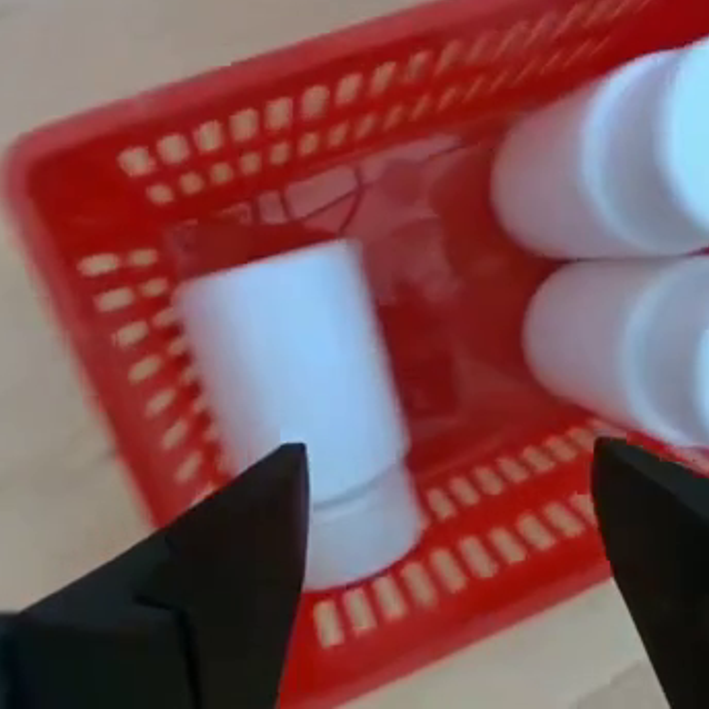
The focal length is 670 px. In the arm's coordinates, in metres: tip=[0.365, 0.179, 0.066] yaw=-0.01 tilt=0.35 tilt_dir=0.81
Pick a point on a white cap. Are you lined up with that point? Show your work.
White cap: pixel (363, 536)
Where the gripper would land: (401, 425)
Gap right in the image ≈ -0.010 m
Gap up in the image ≈ -0.020 m
Image right, in the arm's axes = (cos(yaw), sin(yaw)) = (cos(-0.01), sin(-0.01)) = (1.000, -0.010)
Image up, in the arm's axes = (-sin(yaw), cos(yaw)) = (0.010, 1.000)
Move = gap right × image right + gap up × image up = -0.010 × (1.000, -0.010) + (-0.020) × (0.010, 1.000) = (-0.010, -0.020) m
Goal = tip + move = (0.365, 0.179) + (-0.010, -0.020) = (0.355, 0.159) m
Length of the move = √((-0.010)² + (-0.020)²) = 0.022 m
Lined up (within 0.02 m)? 0.022 ≥ 0.02, so no
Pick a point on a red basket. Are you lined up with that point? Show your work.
Red basket: pixel (326, 141)
Where the gripper would land: (401, 425)
Gap right in the image ≈ -0.013 m
Gap up in the image ≈ 0.061 m
Image right, in the arm's axes = (cos(yaw), sin(yaw)) = (cos(-0.01), sin(-0.01)) = (1.000, -0.010)
Image up, in the arm's axes = (-sin(yaw), cos(yaw)) = (0.010, 1.000)
Move = gap right × image right + gap up × image up = -0.013 × (1.000, -0.010) + 0.061 × (0.010, 1.000) = (-0.012, 0.061) m
Goal = tip + move = (0.365, 0.179) + (-0.012, 0.061) = (0.353, 0.240) m
Length of the move = √((-0.012)² + 0.061²) = 0.062 m
Lined up (within 0.02 m)? 0.062 ≥ 0.02, so no
